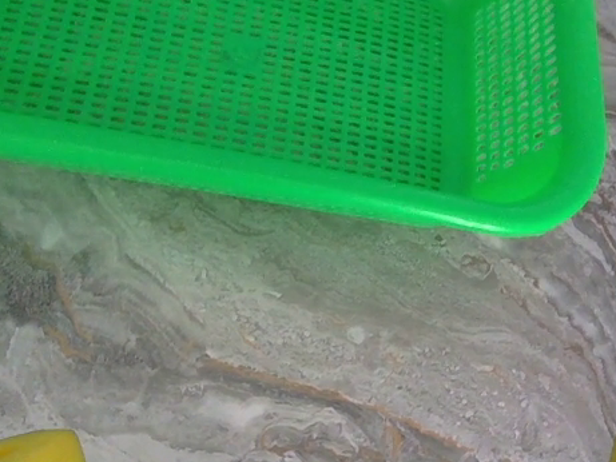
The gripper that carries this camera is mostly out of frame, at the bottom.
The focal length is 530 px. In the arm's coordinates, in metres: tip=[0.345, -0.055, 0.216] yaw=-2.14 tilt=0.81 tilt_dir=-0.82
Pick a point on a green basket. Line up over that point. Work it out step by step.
Green basket: at (413, 83)
Spot straight below the gripper: (249, 447)
Gap right in the image ≈ 0.097 m
Gap up in the image ≈ 0.236 m
Image right, in the arm's axes = (cos(yaw), sin(yaw)) = (cos(-2.14), sin(-2.14)) = (-0.539, -0.842)
Image up, in the arm's axes = (-sin(yaw), cos(yaw)) = (0.842, -0.539)
Move = gap right × image right + gap up × image up = 0.097 × (-0.539, -0.842) + 0.236 × (0.842, -0.539) = (0.146, -0.209) m
New position = tip + move = (0.345, -0.055) + (0.146, -0.209) = (0.491, -0.264) m
Length of the move = √(0.146² + (-0.209)²) = 0.255 m
Already lined up (within 0.02 m)? 0.255 ≥ 0.02, so no
